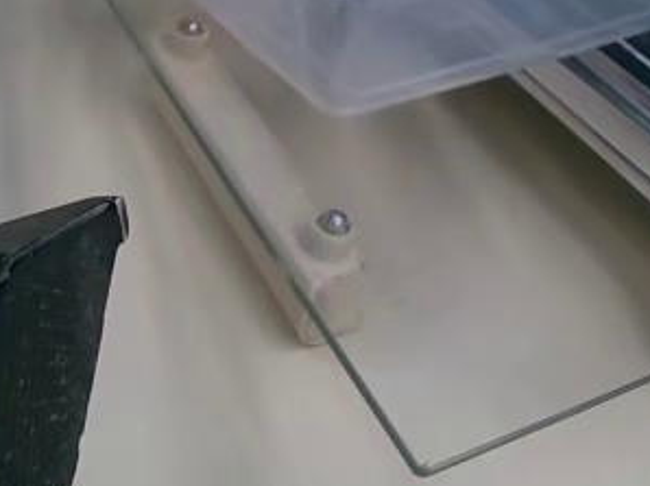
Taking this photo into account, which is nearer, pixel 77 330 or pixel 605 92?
pixel 77 330

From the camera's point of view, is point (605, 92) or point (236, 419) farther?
point (605, 92)

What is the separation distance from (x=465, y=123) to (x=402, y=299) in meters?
0.106

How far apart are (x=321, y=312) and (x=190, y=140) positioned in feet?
0.264

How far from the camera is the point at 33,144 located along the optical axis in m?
0.274

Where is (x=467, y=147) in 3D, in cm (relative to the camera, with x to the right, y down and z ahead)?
(5.3, -3.6, 31.7)

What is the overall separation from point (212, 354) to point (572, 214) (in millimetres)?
141

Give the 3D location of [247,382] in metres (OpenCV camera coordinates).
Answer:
(-0.019, 0.034, 0.219)

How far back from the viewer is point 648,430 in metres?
0.229

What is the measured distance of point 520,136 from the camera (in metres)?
0.329

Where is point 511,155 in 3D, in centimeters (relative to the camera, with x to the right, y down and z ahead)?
(7.0, -3.3, 31.7)

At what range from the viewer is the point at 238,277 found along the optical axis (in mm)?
244

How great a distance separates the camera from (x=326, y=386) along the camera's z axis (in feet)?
0.729

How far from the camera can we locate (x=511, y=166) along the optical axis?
0.312 m

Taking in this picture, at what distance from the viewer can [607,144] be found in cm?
30.4

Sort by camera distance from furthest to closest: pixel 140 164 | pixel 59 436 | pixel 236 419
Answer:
pixel 140 164 → pixel 236 419 → pixel 59 436

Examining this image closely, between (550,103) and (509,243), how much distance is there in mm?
71

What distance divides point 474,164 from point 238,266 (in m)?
0.106

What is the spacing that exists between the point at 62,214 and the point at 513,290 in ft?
0.625

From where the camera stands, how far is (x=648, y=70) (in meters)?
0.327

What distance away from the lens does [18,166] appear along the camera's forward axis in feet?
0.872

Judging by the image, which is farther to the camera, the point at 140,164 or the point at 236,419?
the point at 140,164

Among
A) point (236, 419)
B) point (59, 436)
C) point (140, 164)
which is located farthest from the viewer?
point (140, 164)
